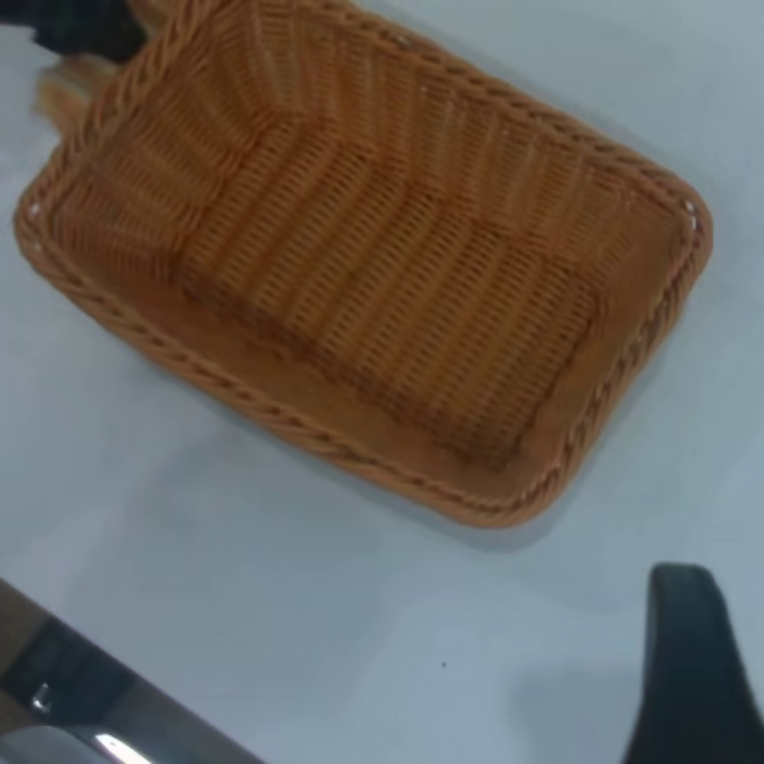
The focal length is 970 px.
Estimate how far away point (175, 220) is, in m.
0.55
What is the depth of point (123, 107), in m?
0.49
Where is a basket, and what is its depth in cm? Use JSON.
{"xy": [379, 250], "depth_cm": 56.2}
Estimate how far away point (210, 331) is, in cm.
51.0
